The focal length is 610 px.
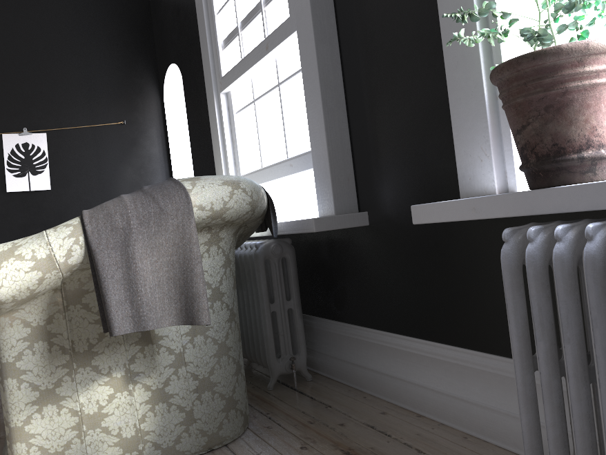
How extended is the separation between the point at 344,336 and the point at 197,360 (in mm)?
1040

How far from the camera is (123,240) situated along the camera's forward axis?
2137 millimetres

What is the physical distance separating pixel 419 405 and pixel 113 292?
4.66 ft

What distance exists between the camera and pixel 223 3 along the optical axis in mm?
4249

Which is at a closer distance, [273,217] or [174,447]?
[174,447]

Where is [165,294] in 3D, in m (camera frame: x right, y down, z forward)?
(-0.50, 0.25, 2.23)

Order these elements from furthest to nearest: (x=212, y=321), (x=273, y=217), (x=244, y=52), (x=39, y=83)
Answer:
1. (x=39, y=83)
2. (x=244, y=52)
3. (x=273, y=217)
4. (x=212, y=321)

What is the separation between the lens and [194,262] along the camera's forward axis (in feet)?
7.37

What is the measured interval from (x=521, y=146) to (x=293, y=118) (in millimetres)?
2040

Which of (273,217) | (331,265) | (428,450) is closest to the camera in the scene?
(428,450)

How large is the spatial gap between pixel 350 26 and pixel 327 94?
333 mm

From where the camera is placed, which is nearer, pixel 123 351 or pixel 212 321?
pixel 123 351

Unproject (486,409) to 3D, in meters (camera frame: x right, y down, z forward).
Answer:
(0.69, 0.68, 2.31)

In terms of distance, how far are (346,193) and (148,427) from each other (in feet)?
4.62

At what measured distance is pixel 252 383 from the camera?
3547 mm

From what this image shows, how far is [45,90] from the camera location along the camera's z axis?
19.9 feet

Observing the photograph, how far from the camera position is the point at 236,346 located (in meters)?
2.71

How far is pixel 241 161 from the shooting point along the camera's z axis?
4.41m

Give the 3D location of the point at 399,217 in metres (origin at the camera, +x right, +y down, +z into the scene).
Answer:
(0.43, -0.05, 2.74)

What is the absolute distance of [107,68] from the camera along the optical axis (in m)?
6.34

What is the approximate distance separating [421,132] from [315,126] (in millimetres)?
705

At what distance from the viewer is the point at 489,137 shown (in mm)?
1988

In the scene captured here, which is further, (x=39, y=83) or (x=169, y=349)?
(x=39, y=83)
